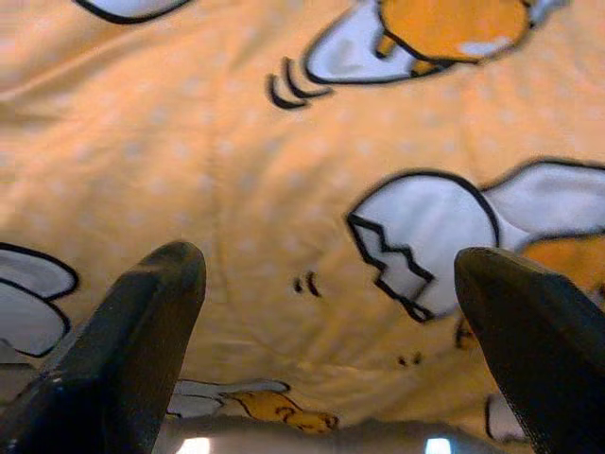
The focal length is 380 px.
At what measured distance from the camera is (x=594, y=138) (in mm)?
256

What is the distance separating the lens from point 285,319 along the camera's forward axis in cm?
29.1

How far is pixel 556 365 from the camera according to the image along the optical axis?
66 millimetres

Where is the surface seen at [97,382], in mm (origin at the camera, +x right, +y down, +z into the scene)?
(-29, 23, 55)

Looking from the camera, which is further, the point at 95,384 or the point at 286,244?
the point at 286,244

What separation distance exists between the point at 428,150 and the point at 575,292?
186mm

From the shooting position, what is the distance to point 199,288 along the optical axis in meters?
0.099

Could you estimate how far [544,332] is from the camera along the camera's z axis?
6.9cm

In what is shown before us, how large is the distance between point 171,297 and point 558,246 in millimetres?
270

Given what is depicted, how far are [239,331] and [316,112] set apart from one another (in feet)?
0.576

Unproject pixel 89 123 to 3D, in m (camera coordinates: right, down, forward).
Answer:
(-0.131, -0.062, 0.237)

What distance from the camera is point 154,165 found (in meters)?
0.234

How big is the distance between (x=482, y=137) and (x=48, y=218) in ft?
0.927

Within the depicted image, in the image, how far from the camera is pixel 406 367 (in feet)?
1.082

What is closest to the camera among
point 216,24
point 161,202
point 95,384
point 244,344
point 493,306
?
point 95,384

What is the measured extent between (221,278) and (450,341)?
0.181m

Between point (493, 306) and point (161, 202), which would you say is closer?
point (493, 306)

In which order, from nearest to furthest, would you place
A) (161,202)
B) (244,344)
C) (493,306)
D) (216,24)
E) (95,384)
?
(95,384) → (493,306) → (161,202) → (216,24) → (244,344)

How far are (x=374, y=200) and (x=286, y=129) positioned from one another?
0.071 m

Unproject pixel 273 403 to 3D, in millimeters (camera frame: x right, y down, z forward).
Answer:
(-30, 208, 443)

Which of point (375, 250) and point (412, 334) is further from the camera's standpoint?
point (412, 334)

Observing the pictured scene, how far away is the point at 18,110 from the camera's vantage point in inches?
9.57

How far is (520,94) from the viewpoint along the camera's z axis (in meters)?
0.265
